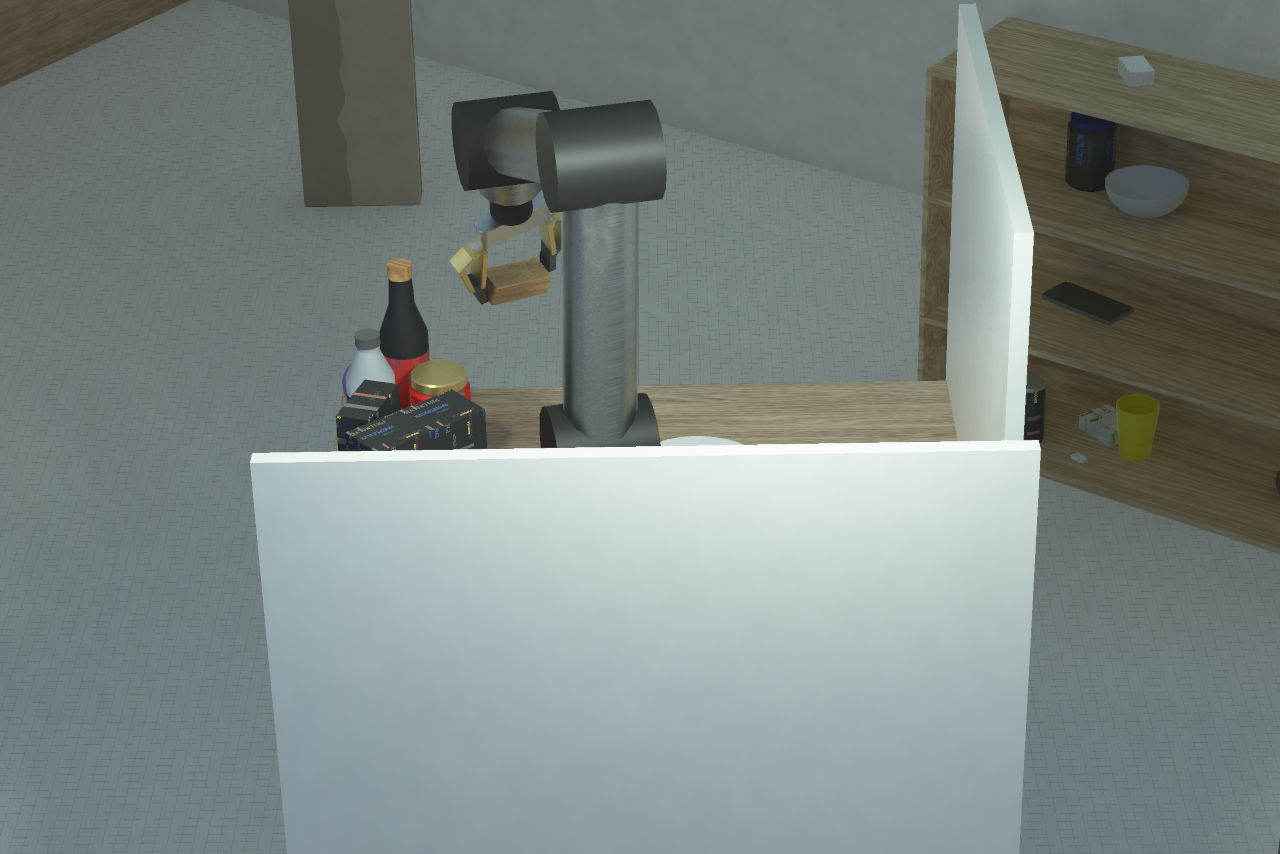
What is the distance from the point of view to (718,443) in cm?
374.6

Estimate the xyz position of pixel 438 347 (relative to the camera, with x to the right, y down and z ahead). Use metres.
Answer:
(-0.392, -0.155, 5.962)

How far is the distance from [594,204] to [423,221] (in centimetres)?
331.0

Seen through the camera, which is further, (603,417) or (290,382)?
(290,382)

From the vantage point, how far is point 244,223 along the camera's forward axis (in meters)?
6.460

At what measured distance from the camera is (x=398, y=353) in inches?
147.04

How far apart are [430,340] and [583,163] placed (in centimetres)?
287.7

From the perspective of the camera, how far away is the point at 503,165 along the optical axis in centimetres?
348.0

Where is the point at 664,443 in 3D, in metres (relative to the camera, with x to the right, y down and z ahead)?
(0.030, 0.020, 3.745)

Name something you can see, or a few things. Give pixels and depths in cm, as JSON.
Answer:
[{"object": "block", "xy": [516, 281], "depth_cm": 379.4}]

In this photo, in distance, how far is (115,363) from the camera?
5930 millimetres

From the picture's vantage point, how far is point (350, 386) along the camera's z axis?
365.2cm

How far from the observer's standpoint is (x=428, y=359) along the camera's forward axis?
376.4 centimetres

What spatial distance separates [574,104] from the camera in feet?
22.859

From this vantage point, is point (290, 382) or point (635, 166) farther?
point (290, 382)

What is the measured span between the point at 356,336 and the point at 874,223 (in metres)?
2.907

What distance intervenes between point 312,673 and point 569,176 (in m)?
0.593

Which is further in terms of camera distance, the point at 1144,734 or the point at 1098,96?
the point at 1098,96
